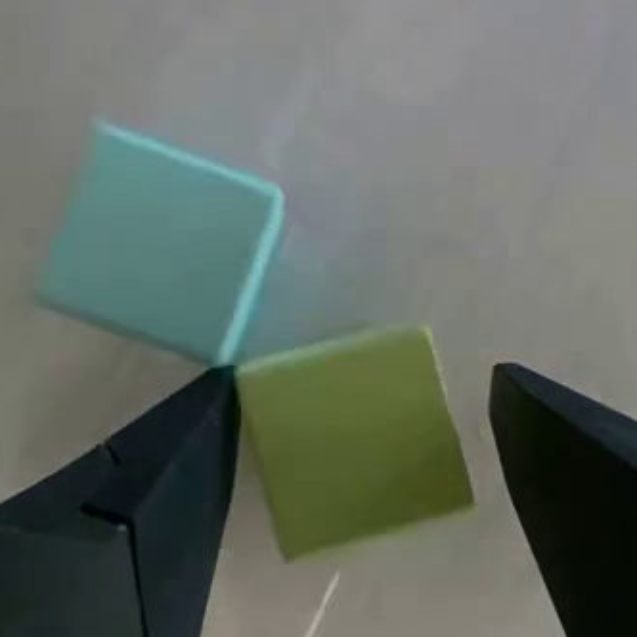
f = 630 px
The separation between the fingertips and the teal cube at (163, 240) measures 5 centimetres.
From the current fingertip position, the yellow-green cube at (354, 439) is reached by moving 1 centimetre to the left, 0 centimetres down and 1 centimetre back.
